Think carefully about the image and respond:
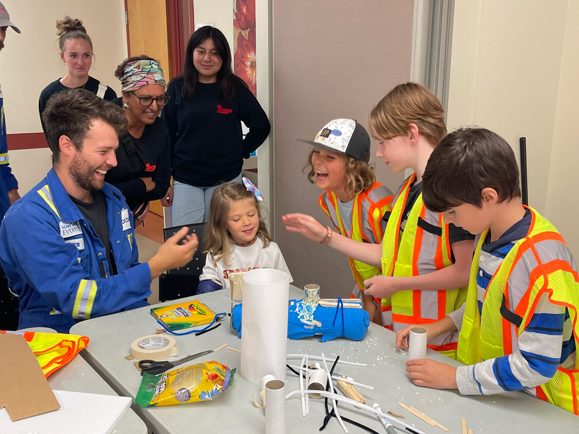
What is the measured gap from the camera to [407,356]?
137cm

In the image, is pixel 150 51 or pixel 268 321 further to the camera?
pixel 150 51

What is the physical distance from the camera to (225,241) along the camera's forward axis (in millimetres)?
2174

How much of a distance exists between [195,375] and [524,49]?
86.1 inches

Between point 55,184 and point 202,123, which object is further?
point 202,123

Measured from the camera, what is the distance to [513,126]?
2.46 metres

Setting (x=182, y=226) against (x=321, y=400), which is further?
(x=182, y=226)

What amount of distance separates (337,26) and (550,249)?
2002 millimetres

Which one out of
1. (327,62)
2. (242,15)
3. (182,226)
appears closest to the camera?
(182,226)

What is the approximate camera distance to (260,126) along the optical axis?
321cm

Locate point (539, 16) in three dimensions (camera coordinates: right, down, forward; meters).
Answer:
(1.21, -0.98, 2.38)

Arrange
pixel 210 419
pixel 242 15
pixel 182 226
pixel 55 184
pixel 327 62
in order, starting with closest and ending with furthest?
pixel 210 419 < pixel 55 184 < pixel 182 226 < pixel 327 62 < pixel 242 15

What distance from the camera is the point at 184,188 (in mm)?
3080

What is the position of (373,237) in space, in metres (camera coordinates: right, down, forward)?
(0.34, 0.08, 2.00)

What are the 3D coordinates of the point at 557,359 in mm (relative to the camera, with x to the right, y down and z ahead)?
(585, 312, 1069)

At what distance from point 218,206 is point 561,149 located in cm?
182

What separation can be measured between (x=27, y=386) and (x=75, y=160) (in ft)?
3.08

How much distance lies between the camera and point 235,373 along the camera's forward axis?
4.15 ft

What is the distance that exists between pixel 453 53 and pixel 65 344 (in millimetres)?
1992

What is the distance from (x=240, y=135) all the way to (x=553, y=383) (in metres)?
2.38

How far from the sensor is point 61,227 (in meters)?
1.72

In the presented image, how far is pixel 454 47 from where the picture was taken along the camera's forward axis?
2264 millimetres

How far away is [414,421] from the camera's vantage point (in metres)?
1.08
